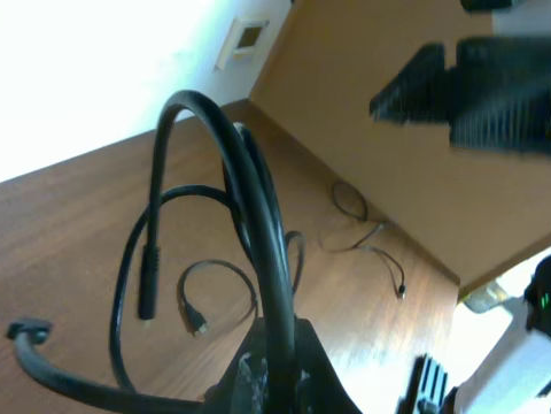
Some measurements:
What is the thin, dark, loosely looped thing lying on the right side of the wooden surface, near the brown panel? A cable
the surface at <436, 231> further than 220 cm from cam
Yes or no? no
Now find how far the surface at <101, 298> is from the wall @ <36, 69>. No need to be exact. about 32 cm
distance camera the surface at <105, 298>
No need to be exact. about 54 cm
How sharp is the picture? The picture is somewhat soft and blurry overall.
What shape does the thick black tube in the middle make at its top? A curved arch
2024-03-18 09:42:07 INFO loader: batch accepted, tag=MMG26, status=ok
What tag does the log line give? The log line gives the tag MMG26.
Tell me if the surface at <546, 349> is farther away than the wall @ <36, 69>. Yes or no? no
